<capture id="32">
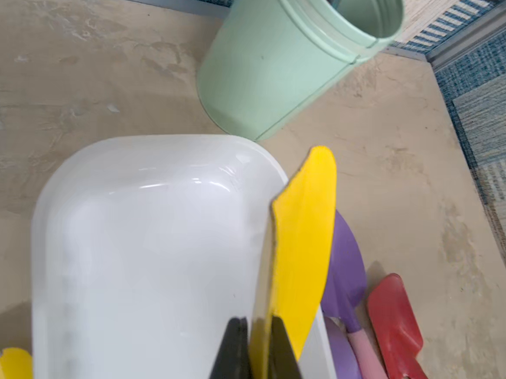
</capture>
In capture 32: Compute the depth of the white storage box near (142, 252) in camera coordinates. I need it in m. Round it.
0.23 metres
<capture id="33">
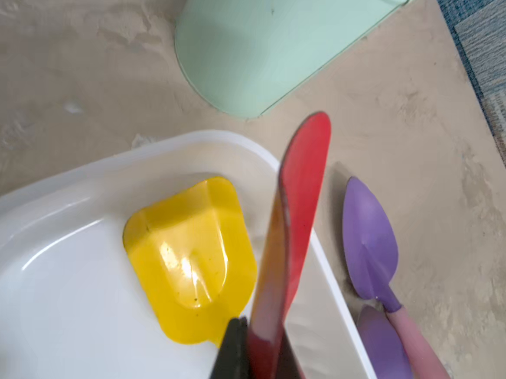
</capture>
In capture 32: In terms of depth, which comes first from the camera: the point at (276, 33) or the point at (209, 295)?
the point at (276, 33)
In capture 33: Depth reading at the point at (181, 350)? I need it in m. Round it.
0.18 metres
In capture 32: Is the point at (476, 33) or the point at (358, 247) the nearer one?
the point at (358, 247)
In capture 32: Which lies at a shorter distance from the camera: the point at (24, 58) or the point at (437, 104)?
the point at (24, 58)
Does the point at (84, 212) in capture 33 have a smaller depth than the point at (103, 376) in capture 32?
yes
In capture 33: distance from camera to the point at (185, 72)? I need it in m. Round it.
0.22 metres
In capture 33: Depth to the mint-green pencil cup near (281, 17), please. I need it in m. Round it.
0.14 metres
